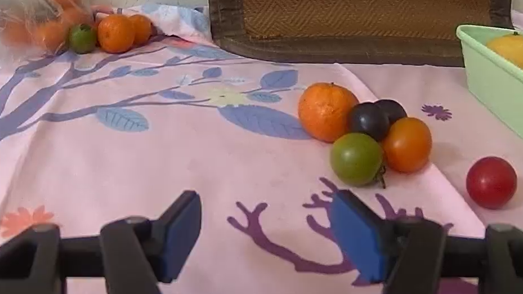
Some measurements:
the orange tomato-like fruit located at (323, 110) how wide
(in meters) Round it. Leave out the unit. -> 0.03
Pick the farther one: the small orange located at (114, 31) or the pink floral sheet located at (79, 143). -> small orange
